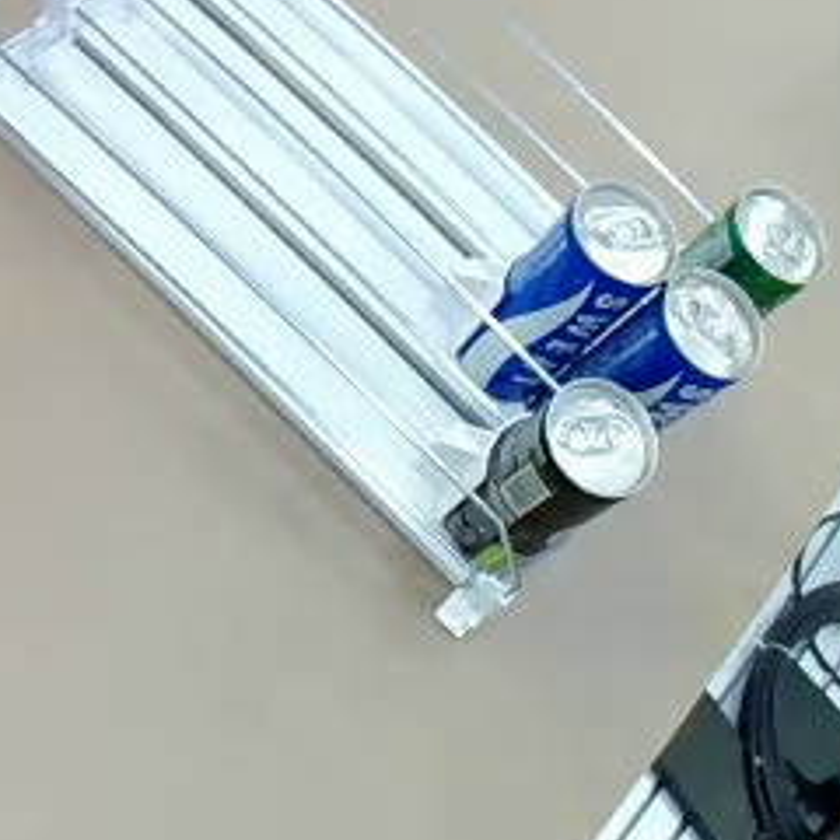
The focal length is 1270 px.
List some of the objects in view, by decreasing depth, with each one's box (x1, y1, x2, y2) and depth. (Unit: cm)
green soda can: [672, 186, 830, 315], 53.7 cm
blue soda can: [458, 182, 679, 402], 51.2 cm
blue soda can: [574, 270, 763, 427], 51.1 cm
black soda can: [444, 378, 658, 570], 49.6 cm

